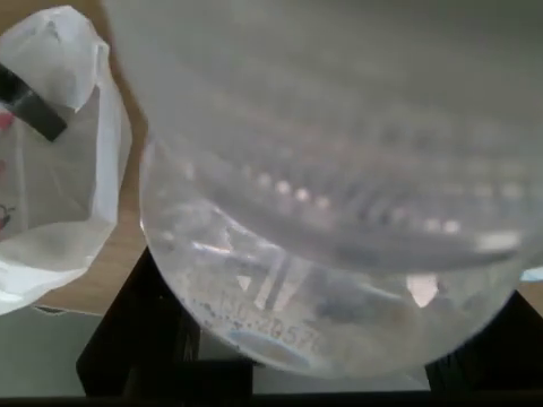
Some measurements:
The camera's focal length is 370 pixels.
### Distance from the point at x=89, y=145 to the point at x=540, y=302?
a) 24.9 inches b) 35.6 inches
a) 24.9 inches

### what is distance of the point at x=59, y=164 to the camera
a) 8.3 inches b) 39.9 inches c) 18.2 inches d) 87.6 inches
c) 18.2 inches

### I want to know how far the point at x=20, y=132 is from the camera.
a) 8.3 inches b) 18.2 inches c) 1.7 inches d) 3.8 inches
b) 18.2 inches

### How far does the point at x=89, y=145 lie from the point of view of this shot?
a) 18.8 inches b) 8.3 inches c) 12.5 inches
a) 18.8 inches

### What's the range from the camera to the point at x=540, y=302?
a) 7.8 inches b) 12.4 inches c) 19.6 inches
c) 19.6 inches

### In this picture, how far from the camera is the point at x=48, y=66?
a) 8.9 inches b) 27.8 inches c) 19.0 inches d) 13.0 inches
c) 19.0 inches

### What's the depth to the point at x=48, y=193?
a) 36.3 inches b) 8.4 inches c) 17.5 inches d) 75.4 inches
c) 17.5 inches

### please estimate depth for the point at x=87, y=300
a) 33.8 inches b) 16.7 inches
b) 16.7 inches

